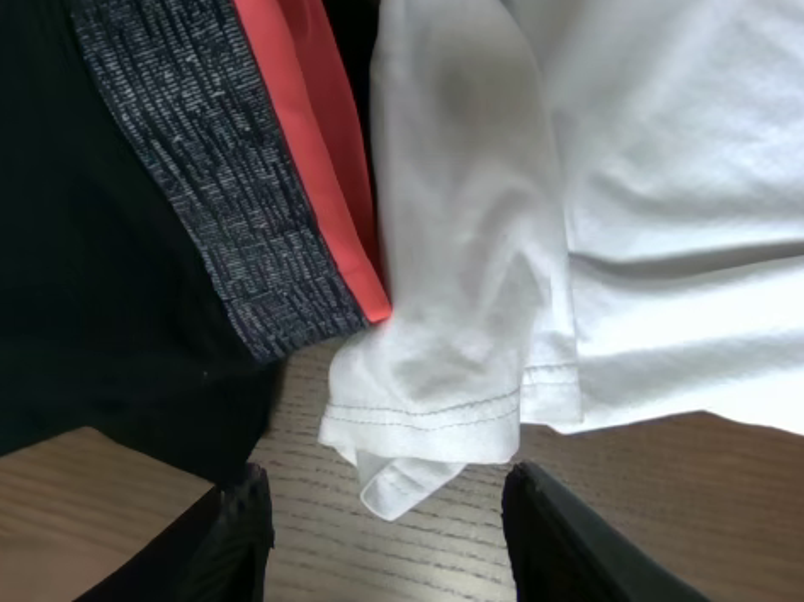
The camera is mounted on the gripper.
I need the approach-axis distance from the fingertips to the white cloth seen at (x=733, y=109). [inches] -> about 5.0 in
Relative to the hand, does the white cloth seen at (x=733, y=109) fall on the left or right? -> right
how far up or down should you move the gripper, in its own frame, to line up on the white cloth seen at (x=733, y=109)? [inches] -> 1.9 in up
